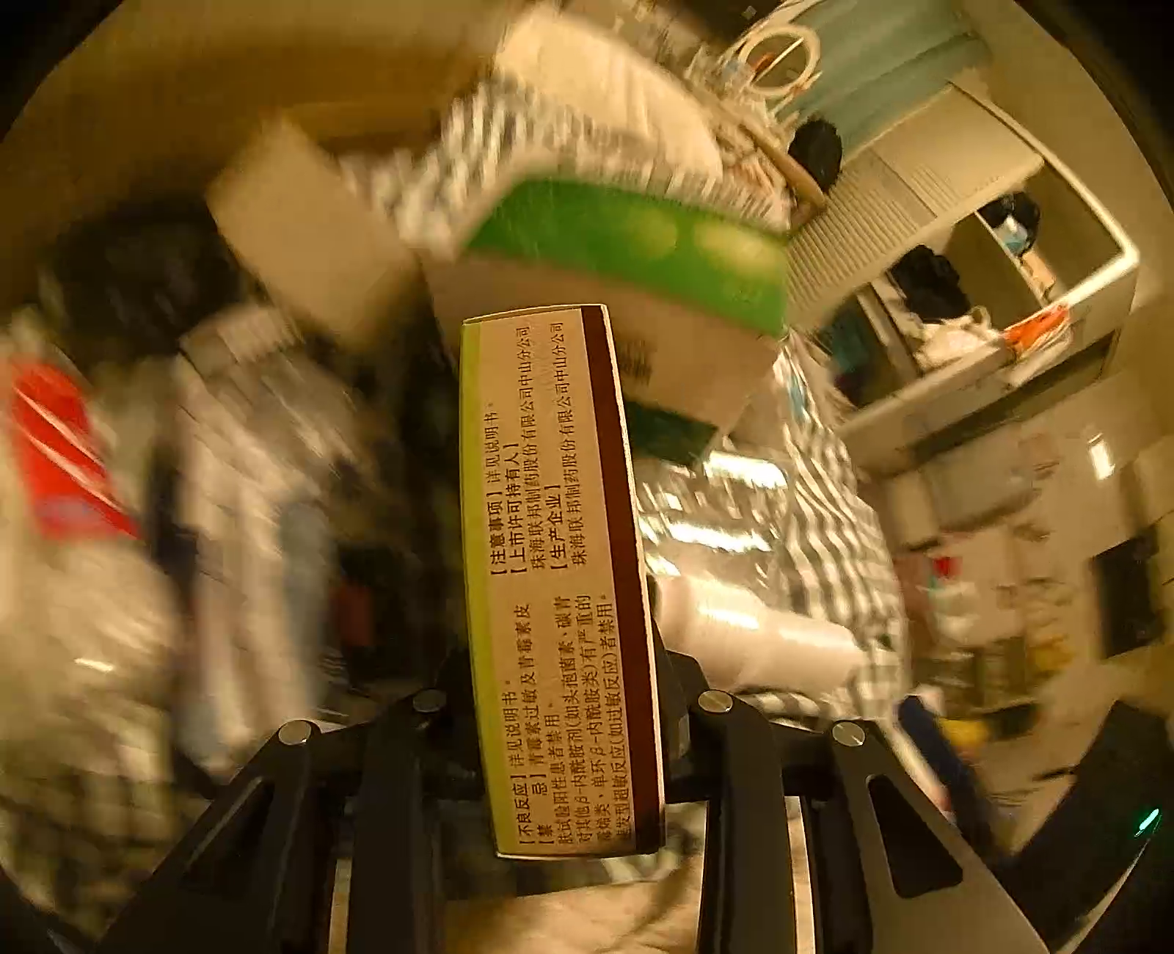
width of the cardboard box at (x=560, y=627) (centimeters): 2.9
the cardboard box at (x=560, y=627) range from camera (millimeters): 70
